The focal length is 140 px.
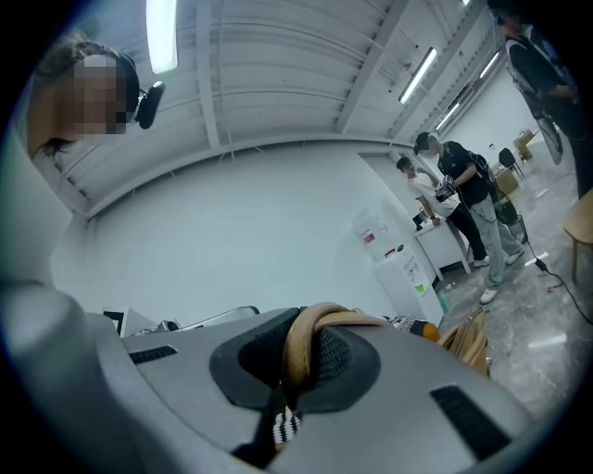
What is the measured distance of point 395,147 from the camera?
110.90 inches

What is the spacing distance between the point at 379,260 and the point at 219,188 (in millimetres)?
1760

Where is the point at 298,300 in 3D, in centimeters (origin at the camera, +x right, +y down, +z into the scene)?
(-0.3, 47.5, 103.8)

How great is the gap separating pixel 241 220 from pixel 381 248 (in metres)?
1.293

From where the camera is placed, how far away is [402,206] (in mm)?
1830

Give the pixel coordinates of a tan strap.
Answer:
(309,329)

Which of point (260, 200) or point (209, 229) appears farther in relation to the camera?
point (260, 200)

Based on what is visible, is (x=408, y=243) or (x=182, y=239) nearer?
(x=182, y=239)

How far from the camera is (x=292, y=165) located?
1614mm

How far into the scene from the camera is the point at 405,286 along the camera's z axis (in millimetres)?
992

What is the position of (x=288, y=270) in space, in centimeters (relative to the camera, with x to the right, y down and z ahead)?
(-8.6, 25.2, 111.1)

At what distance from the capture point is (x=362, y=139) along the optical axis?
7.244ft

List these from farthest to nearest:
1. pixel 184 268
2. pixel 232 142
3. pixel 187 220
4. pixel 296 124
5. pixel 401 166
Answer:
1. pixel 296 124
2. pixel 401 166
3. pixel 232 142
4. pixel 187 220
5. pixel 184 268

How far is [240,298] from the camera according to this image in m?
0.950

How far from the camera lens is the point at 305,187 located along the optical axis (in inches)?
59.24

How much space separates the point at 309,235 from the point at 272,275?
1.592ft

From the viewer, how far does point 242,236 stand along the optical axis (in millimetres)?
1135

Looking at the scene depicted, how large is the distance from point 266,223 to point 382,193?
1.721 m
